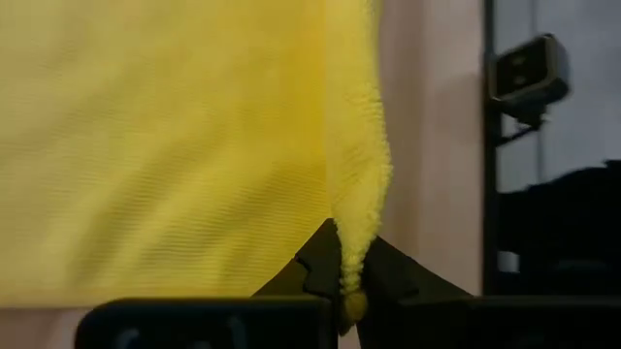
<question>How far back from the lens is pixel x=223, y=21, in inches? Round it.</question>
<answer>Estimated at 7 inches.</answer>
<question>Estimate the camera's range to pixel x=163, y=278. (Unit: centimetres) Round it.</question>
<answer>Estimated at 13 centimetres.</answer>
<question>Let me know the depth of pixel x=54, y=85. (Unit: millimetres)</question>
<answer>That's 127 millimetres.</answer>
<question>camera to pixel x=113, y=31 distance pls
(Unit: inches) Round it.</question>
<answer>Pixel x=113, y=31 sits about 6 inches away.</answer>
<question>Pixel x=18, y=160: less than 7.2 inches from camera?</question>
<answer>Yes.</answer>
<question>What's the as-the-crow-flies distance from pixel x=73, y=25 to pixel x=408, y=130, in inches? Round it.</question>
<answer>Best guess: 8 inches.</answer>
